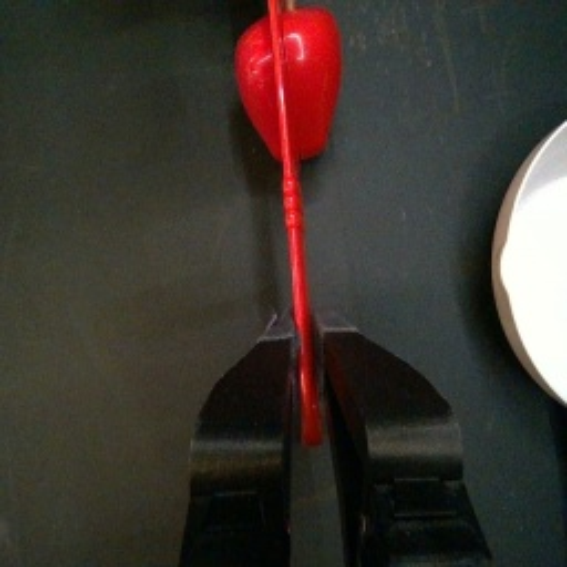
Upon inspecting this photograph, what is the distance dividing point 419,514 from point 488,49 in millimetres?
225

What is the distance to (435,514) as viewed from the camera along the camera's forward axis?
0.067m

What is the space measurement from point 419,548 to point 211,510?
0.040m

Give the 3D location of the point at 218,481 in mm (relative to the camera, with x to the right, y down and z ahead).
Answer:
(-14, 31, 71)

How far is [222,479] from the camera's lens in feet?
0.232

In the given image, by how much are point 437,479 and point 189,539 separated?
1.98 inches

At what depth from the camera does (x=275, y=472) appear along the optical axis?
7.0 centimetres

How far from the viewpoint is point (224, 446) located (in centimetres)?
7.1

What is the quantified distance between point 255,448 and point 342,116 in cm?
17.8

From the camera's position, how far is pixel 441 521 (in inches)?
2.60

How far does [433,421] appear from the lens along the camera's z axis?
2.88 inches

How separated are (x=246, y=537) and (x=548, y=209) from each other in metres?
0.219

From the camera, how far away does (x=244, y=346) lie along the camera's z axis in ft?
0.650

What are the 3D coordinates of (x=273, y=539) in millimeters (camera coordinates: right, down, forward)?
(-2, 37, 66)

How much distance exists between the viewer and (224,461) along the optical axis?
71 mm

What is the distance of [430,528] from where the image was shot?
2.57 inches

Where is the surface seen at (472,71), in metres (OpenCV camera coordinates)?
(0.115, -0.096, 0.211)
